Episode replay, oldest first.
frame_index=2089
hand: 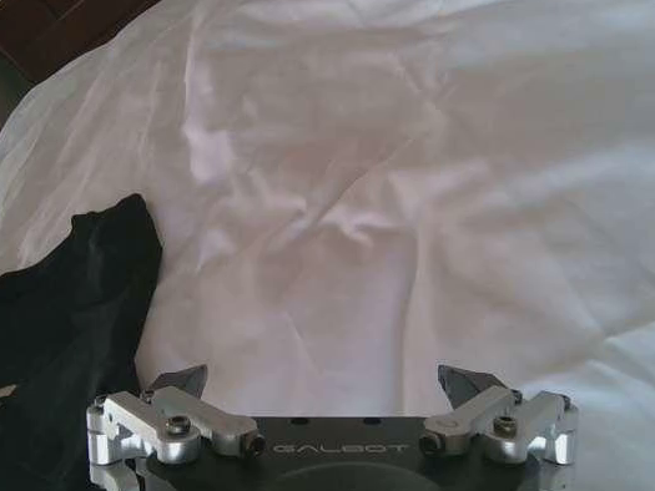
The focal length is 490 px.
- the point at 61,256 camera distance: 21.1 inches.
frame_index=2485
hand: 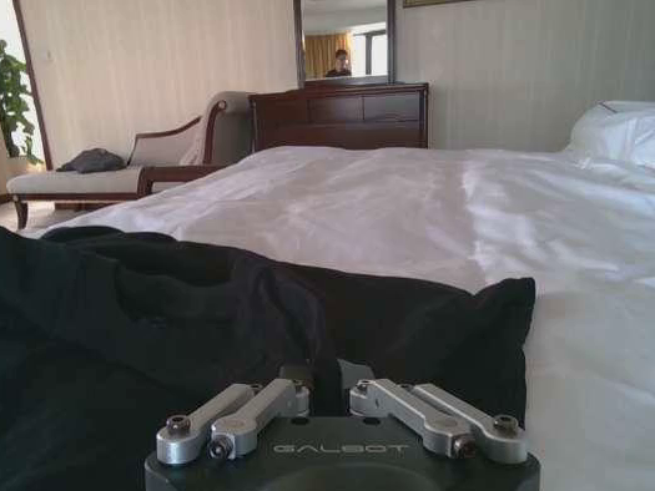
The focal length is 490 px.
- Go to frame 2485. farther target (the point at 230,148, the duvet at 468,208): The point at 230,148.
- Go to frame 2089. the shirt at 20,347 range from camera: 18.4 inches.
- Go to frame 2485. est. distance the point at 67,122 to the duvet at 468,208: 167.5 inches.
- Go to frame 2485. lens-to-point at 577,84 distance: 129.1 inches.
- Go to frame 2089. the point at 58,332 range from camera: 17.8 inches.
